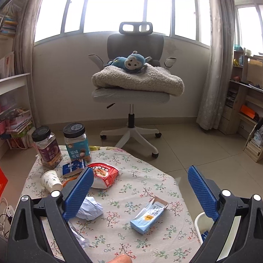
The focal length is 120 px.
Which of these two is further from the camera: the light blue carton near (x=148, y=215), the spot at (x=156, y=76)?
=> the spot at (x=156, y=76)
In this image, is the floral-cloth table near (x=122, y=232) over 40 centimetres away from the camera? Write 1 for yes and 0 for no.
=> 0
Depth of the red snack bag near (x=102, y=174) from the viewer, in centimeters? A rough figure will do.
=> 39 centimetres
Tell which is farther away: the small blue carton near (x=72, y=166) or the spot at (x=172, y=98).
=> the spot at (x=172, y=98)
Can you measure the office chair near (x=131, y=92) to the light blue carton near (x=148, y=215), in centimeters? A rough figure will do.
=> 60 centimetres
Is the separation between the crumpled paper ball near (x=89, y=208) and the camera under 59 centimetres? Write 1 for yes and 0 for no.
=> 1
